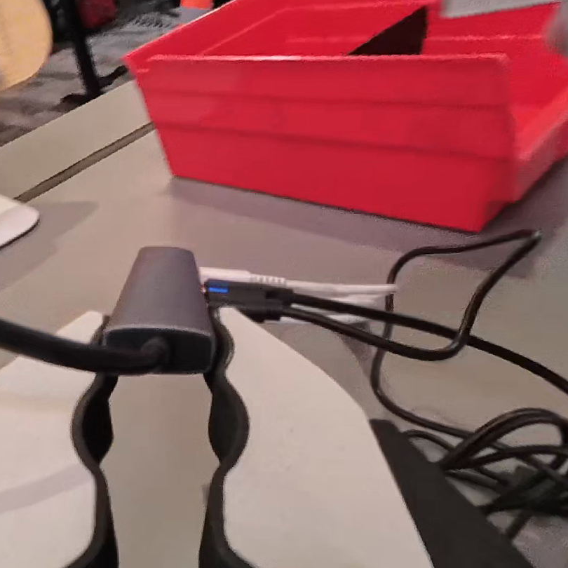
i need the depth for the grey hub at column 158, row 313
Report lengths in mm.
About 107 millimetres.
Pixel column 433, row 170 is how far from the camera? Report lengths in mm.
Around 367 millimetres.
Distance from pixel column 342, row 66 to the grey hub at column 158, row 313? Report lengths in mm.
They're about 283 millimetres apart.
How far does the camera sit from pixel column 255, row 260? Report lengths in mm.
385 millimetres, roughly.
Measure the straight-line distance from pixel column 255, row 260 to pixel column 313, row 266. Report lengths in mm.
I get 40 millimetres.
